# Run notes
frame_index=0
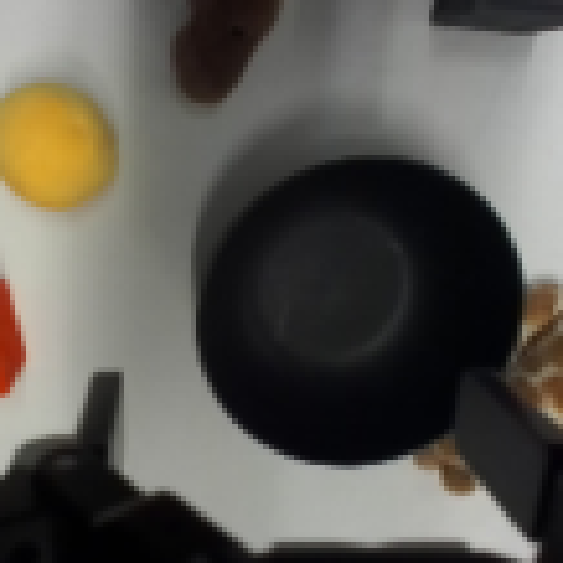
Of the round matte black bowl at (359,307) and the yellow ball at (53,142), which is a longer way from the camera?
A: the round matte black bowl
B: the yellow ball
A
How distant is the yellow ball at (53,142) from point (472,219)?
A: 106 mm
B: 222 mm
B
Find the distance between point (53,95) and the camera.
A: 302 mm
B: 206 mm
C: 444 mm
A
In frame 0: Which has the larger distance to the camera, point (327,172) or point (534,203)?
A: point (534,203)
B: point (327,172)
A
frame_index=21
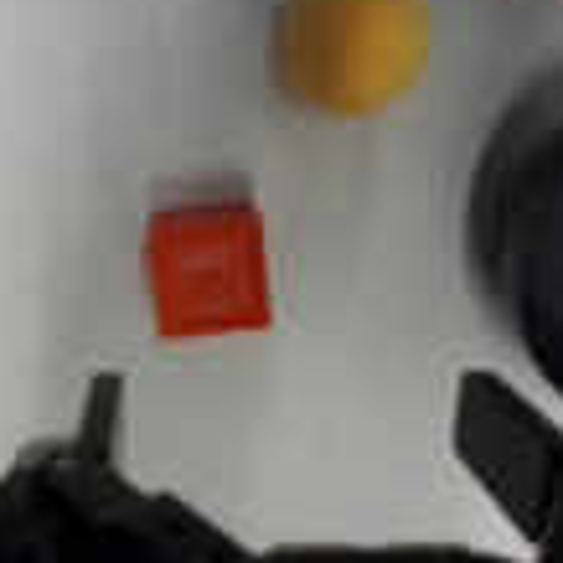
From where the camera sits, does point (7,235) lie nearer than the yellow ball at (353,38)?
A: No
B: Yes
A
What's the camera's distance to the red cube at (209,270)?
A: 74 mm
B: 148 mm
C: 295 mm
C
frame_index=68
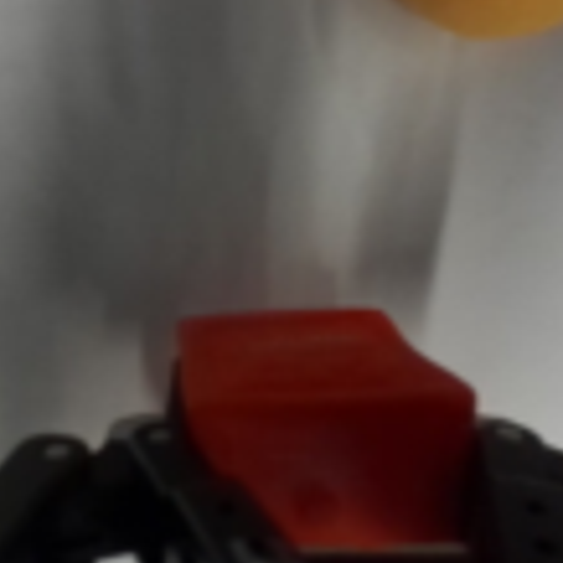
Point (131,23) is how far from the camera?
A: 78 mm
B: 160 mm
B
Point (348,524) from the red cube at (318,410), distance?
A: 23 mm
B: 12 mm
A
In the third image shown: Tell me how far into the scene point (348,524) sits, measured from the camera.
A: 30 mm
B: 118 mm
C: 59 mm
B
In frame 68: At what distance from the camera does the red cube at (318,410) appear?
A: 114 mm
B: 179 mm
A
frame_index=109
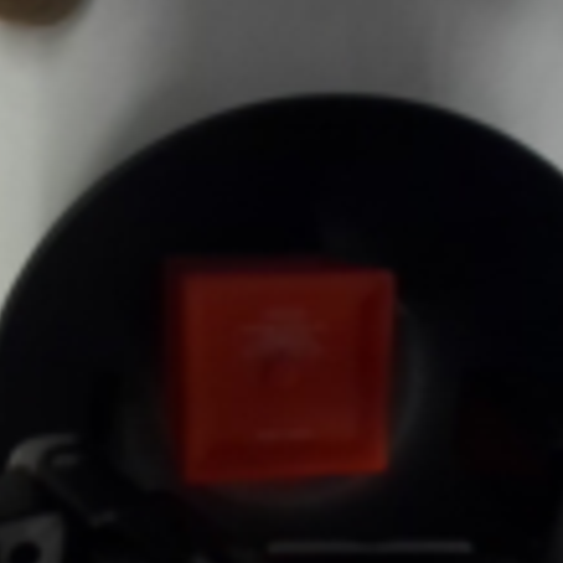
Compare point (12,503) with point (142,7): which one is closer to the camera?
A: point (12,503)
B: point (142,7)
A
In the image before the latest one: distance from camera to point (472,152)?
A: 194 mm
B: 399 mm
A
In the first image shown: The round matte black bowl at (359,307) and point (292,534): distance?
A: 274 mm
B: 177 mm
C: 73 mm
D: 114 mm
B
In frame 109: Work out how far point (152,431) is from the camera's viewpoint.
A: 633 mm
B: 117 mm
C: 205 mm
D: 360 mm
C
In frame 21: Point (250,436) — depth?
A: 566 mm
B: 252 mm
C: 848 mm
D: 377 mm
D
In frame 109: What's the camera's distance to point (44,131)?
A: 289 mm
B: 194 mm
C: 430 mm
B
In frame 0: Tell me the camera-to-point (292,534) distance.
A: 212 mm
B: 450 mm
B
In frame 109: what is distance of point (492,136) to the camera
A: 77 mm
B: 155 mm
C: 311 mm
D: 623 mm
B
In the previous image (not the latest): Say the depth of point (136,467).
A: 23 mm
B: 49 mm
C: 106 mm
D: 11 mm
C
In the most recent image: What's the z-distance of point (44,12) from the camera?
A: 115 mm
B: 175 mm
B
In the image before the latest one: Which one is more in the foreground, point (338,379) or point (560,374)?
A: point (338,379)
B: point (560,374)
A
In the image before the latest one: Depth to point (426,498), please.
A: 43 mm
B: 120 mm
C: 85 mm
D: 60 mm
B
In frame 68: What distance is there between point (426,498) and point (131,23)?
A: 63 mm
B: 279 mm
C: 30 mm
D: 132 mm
D
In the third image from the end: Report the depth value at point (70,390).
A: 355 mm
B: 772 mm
A
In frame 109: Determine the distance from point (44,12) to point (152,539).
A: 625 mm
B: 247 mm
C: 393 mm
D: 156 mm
D
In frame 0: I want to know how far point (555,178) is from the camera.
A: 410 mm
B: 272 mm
A
